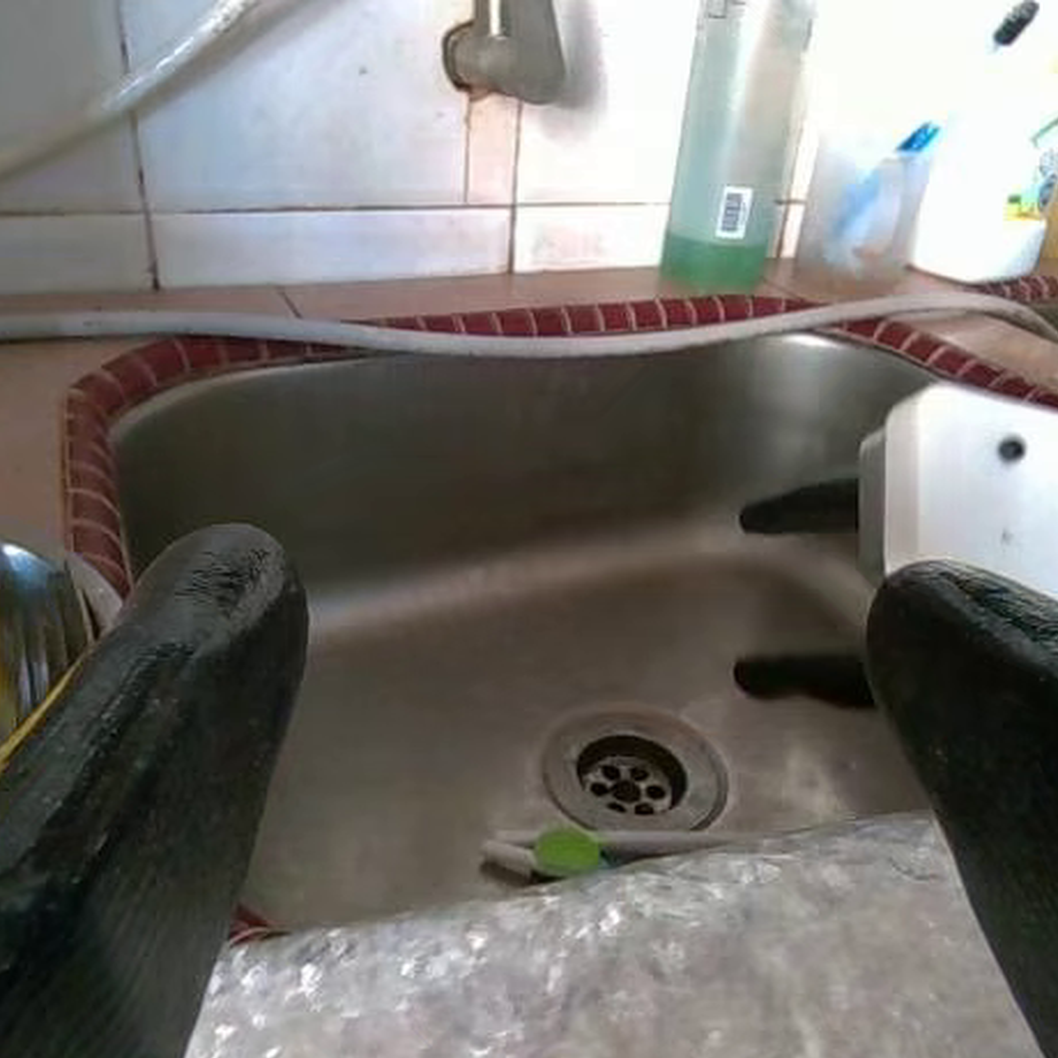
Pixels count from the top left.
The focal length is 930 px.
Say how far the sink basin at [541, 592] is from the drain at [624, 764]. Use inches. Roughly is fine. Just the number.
5
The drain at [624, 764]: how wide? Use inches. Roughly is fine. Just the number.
3
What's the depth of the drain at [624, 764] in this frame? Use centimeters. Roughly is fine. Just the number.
44
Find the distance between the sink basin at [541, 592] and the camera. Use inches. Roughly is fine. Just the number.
21
